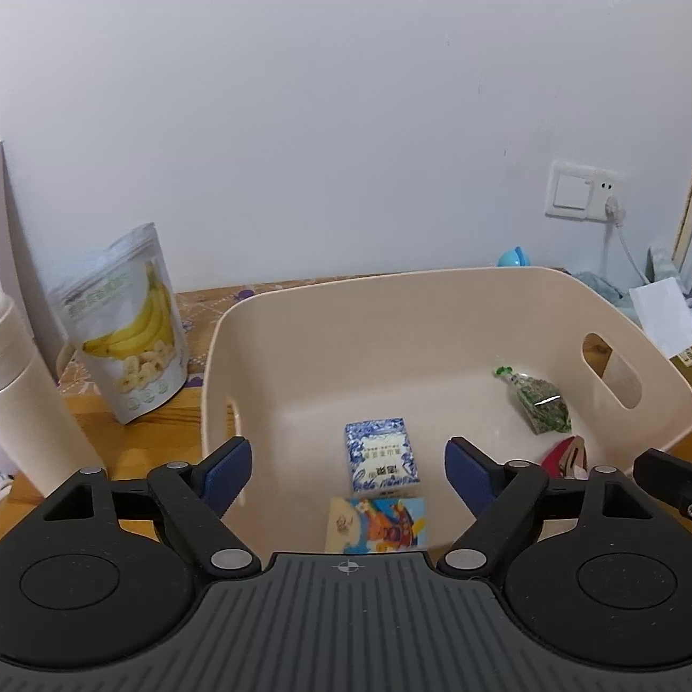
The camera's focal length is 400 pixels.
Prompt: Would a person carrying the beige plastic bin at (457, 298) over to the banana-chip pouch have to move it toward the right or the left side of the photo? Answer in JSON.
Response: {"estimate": "left"}

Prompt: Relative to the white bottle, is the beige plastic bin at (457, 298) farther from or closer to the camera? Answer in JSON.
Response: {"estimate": "farther"}

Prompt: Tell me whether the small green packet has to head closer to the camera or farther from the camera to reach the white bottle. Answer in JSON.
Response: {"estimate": "closer"}

